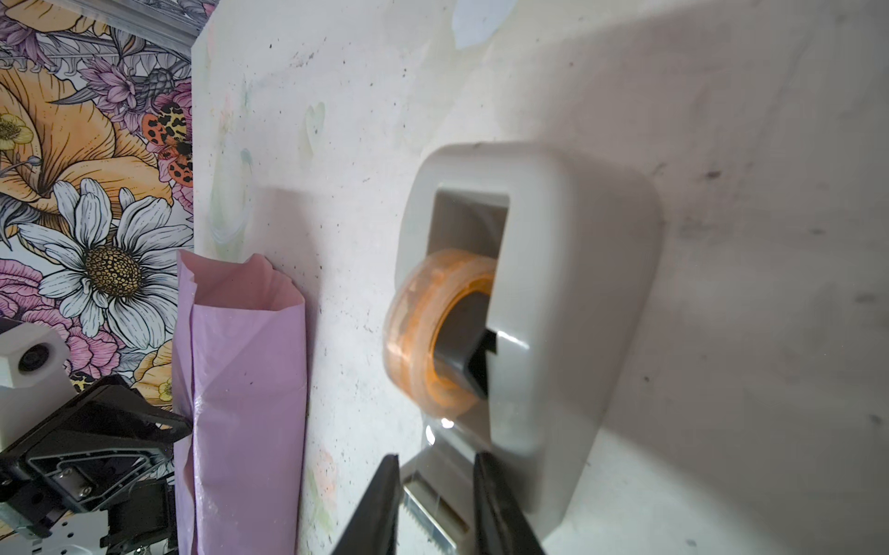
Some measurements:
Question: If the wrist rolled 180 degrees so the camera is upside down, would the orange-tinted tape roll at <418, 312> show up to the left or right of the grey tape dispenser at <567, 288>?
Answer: Right

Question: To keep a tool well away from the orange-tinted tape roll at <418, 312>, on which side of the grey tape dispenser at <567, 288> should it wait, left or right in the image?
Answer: Right

